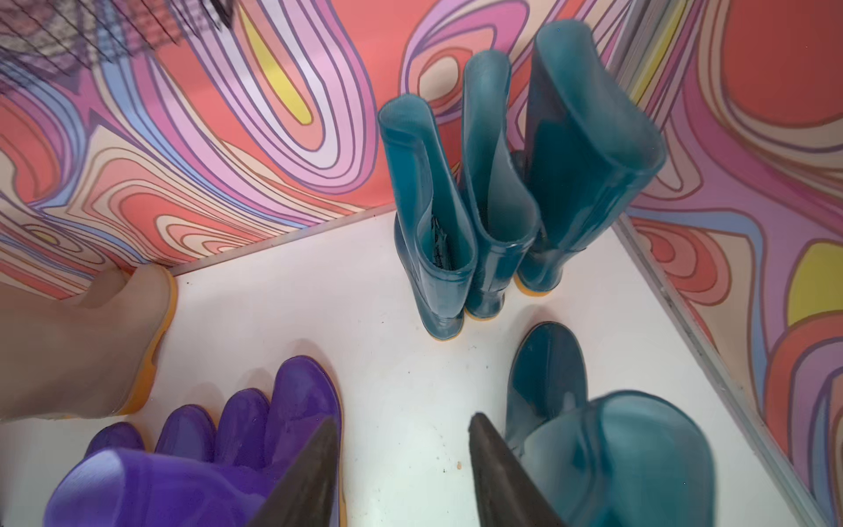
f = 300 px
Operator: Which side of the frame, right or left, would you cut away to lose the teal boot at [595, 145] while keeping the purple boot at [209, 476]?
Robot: right
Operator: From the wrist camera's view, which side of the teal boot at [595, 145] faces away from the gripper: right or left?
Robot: right
